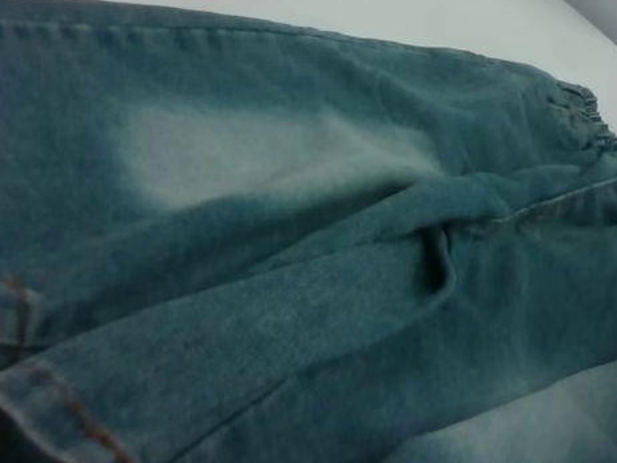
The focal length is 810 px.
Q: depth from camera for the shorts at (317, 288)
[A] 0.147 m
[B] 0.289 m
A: [B]
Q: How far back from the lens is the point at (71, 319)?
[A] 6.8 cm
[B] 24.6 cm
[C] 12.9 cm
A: [B]
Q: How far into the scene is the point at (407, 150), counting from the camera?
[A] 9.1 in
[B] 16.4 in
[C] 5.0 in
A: [B]
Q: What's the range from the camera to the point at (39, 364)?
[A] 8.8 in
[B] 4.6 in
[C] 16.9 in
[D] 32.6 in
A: [A]
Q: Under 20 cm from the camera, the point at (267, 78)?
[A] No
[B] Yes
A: [A]
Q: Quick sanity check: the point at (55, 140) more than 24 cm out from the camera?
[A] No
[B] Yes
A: [B]
